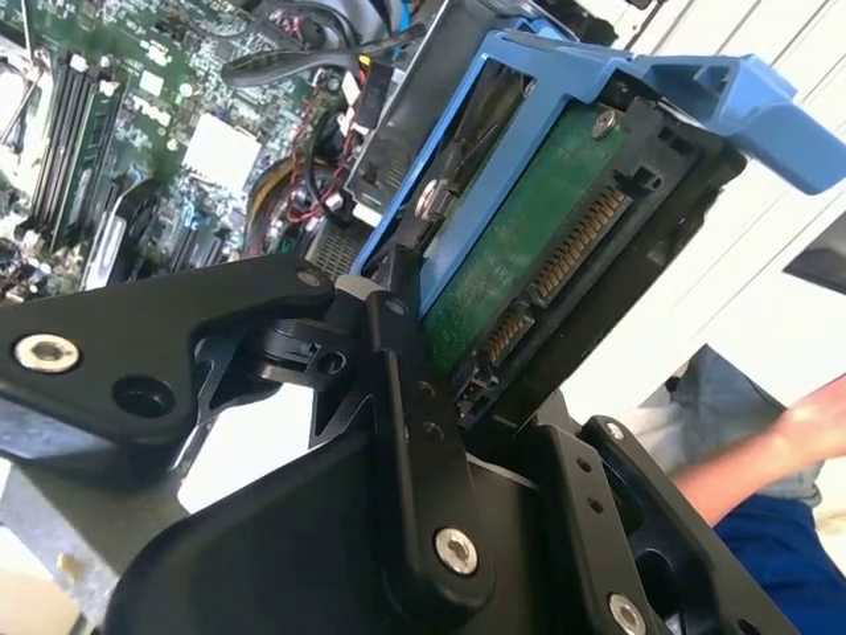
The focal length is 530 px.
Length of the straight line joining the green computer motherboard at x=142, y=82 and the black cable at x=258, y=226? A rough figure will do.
0.14 metres
